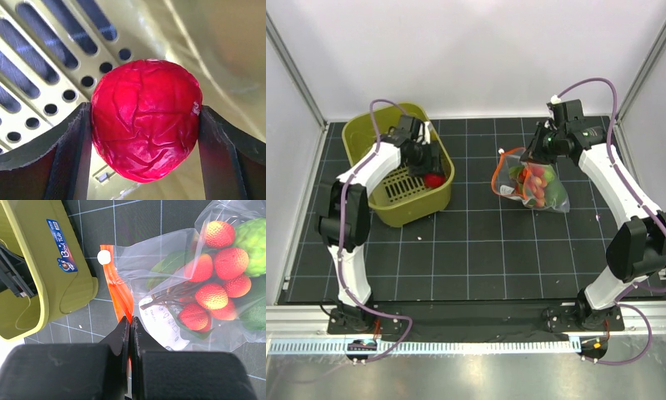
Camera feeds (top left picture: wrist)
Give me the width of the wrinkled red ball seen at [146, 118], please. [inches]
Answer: Around 2.1 inches.
